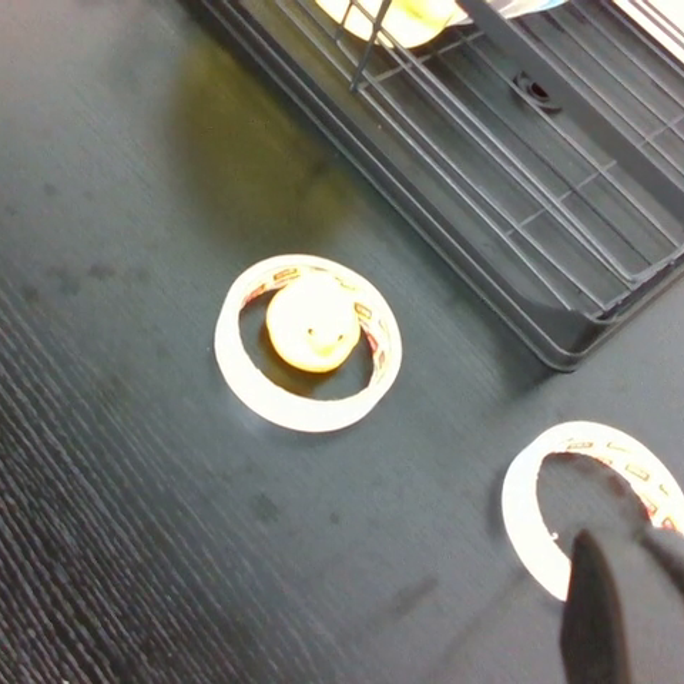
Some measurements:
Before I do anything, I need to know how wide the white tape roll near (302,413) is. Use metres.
Around 0.094 m

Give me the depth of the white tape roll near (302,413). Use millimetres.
Around 420 mm

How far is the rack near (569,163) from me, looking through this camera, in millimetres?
Around 578 mm

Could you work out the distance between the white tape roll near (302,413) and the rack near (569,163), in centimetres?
Around 28.6 cm

